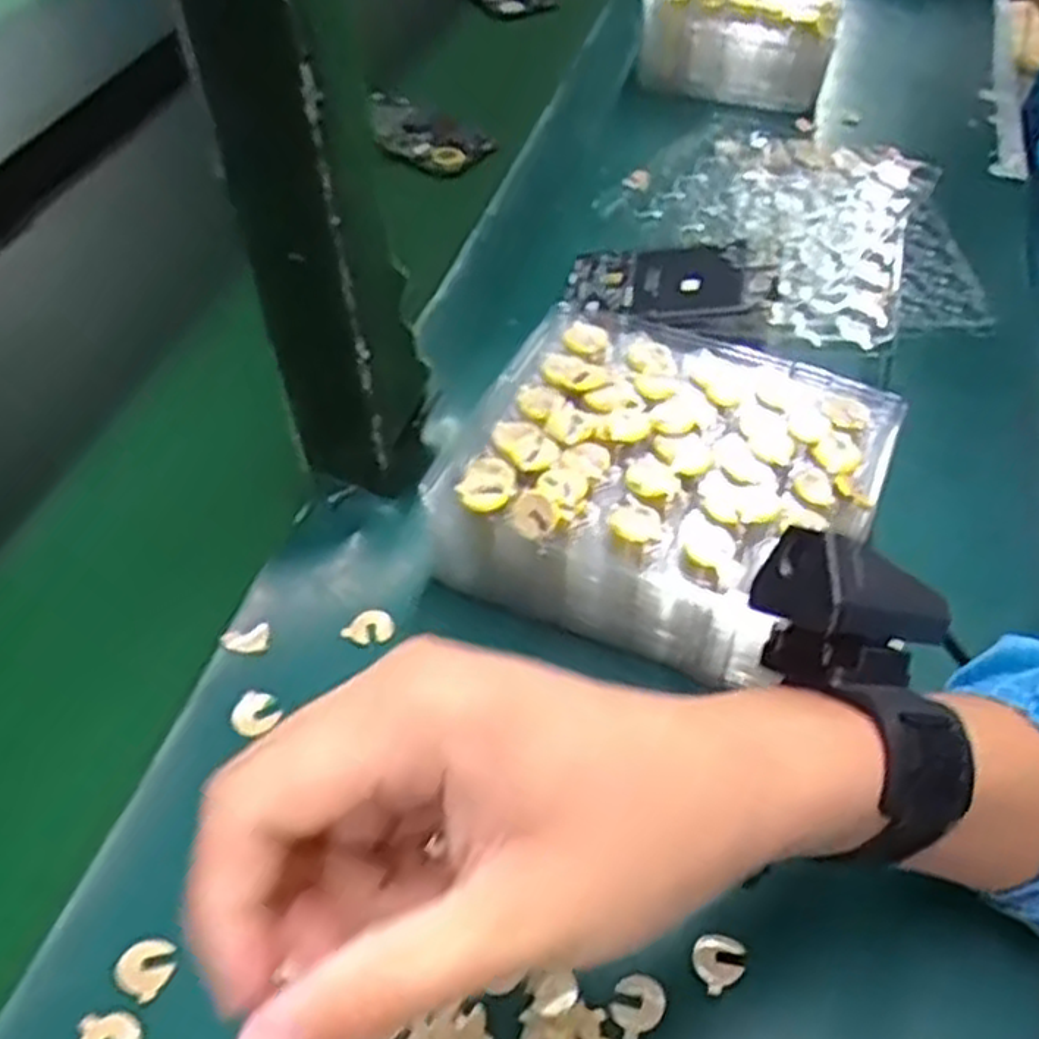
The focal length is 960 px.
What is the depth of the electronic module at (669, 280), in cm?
57.3
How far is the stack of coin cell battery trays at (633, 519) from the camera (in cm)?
43.2
